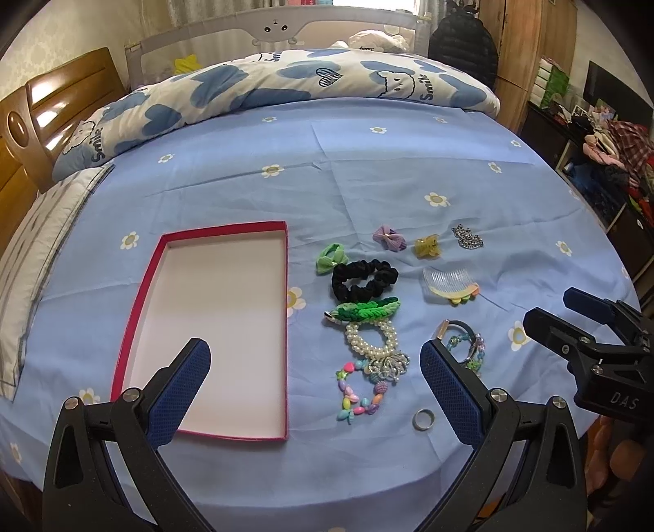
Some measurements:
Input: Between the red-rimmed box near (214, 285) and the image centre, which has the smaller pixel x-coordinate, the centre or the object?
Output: The object
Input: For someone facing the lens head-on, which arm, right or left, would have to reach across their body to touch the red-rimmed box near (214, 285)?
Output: Left
